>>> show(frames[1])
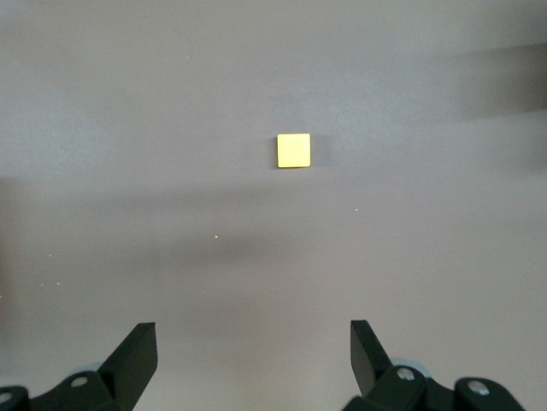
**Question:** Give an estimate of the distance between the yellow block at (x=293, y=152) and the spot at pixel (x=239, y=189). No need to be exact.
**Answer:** 5 inches

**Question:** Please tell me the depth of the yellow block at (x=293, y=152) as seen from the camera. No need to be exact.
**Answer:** 20 inches

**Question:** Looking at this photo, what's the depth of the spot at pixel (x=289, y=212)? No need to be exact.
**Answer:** 22 inches

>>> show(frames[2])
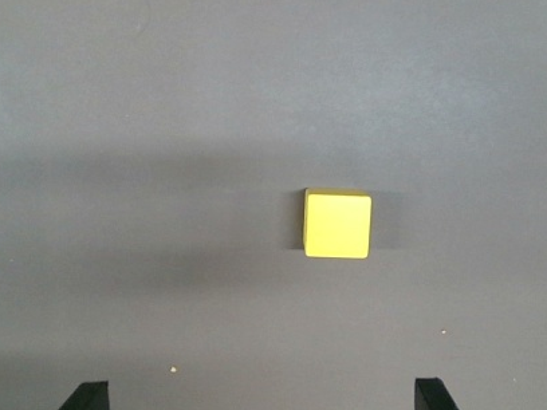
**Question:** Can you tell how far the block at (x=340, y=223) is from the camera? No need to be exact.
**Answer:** 16 inches

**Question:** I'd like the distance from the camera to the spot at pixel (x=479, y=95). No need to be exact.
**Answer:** 17 inches

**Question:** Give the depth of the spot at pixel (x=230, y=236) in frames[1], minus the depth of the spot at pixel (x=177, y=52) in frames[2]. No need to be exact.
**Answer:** 6 inches

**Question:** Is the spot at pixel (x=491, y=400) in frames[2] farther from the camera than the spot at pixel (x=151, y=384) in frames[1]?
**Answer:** No

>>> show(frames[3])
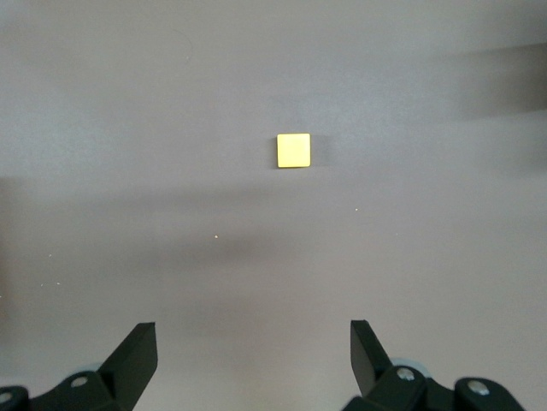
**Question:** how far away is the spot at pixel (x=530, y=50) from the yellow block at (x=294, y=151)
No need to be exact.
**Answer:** 16 inches

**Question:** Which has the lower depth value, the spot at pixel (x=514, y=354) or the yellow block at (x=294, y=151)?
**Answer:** The yellow block at (x=294, y=151)

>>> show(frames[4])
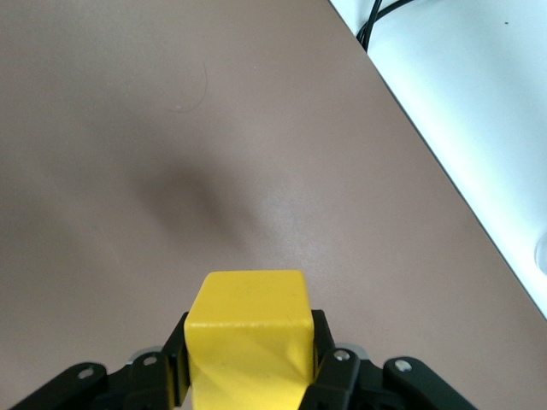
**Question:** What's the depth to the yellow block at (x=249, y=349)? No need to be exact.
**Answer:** 5 inches

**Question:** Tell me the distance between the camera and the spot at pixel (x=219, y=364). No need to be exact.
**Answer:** 5 inches

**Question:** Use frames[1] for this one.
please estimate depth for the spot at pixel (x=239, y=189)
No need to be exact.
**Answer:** 22 inches

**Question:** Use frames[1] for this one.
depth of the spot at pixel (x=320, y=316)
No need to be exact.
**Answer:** 24 inches

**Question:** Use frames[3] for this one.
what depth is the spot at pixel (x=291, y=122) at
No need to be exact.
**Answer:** 21 inches

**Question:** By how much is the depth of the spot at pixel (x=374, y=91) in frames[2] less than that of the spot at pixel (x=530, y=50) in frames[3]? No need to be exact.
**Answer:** 3 inches

